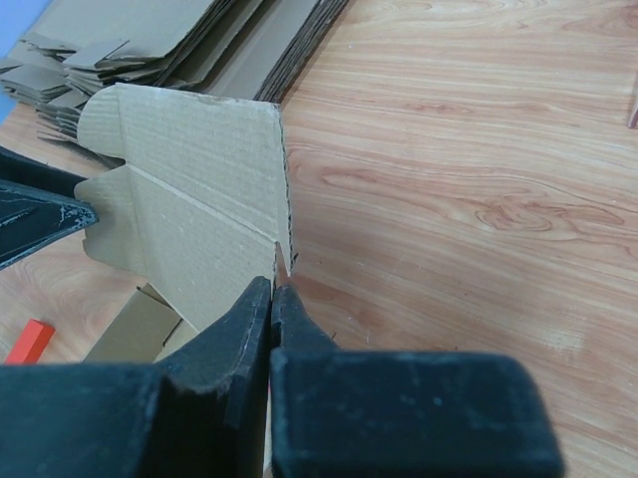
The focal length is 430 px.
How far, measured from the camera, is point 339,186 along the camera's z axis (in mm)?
350

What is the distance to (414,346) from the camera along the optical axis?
277 millimetres

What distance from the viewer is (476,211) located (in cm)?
30.3

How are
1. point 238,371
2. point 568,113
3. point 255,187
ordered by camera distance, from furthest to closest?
point 568,113, point 255,187, point 238,371

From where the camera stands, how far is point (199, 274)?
21.2 cm

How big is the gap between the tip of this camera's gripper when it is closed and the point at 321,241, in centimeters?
18.6

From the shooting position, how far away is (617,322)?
247 mm

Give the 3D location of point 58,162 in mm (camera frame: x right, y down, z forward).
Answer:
(-325, -95, 509)

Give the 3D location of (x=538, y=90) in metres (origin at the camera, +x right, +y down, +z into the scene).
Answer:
(0.163, -0.111, 0.327)

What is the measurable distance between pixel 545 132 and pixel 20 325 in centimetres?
49.6

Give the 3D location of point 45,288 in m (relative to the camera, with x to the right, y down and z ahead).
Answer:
(-0.280, 0.051, 0.418)

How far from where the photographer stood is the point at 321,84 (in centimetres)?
40.9

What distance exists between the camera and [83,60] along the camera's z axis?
1.380ft

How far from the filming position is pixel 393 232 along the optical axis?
12.45 inches

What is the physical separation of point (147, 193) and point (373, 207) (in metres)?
0.17

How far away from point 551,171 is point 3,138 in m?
0.69

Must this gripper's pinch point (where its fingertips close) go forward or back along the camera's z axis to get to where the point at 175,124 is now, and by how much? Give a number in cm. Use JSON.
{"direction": "forward", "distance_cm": 3.8}

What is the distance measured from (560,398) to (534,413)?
24.8 cm

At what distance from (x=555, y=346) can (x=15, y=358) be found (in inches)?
17.10

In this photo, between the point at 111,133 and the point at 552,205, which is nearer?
the point at 111,133

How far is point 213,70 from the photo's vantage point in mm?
439

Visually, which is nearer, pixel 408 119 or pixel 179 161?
pixel 179 161

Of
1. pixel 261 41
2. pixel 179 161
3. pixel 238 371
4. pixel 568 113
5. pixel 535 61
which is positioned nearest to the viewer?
pixel 238 371

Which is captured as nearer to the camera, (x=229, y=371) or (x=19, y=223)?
(x=229, y=371)

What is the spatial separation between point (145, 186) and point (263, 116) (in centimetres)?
12.4

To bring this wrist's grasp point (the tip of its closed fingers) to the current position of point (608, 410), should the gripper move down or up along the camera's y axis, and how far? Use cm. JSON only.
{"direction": "down", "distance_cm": 7.2}

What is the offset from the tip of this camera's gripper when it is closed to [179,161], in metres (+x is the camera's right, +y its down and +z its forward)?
(-0.049, -0.053, 0.045)
